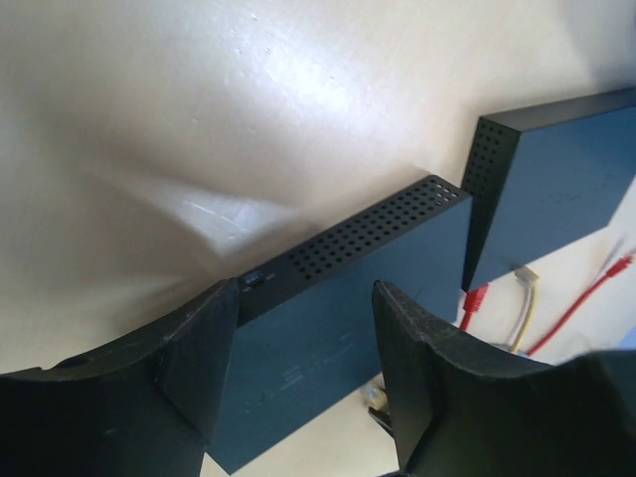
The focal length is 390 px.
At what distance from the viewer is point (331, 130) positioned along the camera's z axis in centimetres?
14.9

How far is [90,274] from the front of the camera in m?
0.130

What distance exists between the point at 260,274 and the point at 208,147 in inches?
2.26

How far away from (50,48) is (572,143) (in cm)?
22.7

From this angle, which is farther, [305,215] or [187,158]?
[305,215]

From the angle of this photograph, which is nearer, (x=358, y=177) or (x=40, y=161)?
(x=40, y=161)

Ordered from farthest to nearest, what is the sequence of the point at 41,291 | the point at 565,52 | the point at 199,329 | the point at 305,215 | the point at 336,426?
the point at 336,426, the point at 565,52, the point at 305,215, the point at 41,291, the point at 199,329

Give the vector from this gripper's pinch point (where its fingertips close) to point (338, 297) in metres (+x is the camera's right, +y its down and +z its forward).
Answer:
(0.013, 0.006, 0.015)

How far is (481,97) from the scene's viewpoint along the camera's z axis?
18.3 cm

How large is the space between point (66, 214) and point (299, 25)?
92mm

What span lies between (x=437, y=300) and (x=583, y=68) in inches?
6.01

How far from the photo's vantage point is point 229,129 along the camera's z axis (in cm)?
12.8

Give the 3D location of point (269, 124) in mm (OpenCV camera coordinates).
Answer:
(-18, -41, 134)

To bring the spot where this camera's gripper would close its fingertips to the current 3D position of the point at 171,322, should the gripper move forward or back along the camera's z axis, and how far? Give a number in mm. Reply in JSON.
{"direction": "back", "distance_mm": 50}

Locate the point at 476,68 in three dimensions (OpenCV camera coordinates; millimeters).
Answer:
(69, -78, 171)

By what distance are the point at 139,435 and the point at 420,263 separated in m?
0.140

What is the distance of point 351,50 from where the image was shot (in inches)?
5.33

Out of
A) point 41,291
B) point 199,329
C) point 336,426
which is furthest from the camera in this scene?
point 336,426

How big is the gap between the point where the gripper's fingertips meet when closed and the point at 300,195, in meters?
0.037

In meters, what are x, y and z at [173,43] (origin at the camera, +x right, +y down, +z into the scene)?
(-0.041, -0.056, 0.107)

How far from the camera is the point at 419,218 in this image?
170 millimetres

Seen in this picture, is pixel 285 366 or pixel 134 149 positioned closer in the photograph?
pixel 134 149

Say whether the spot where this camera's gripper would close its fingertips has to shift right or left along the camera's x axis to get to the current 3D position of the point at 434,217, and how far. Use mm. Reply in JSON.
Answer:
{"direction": "right", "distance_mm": 56}

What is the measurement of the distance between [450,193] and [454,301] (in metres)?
0.070

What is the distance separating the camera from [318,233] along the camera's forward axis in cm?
17.5

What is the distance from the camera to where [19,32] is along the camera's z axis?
9.0 centimetres

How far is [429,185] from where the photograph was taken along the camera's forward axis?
7.27 inches
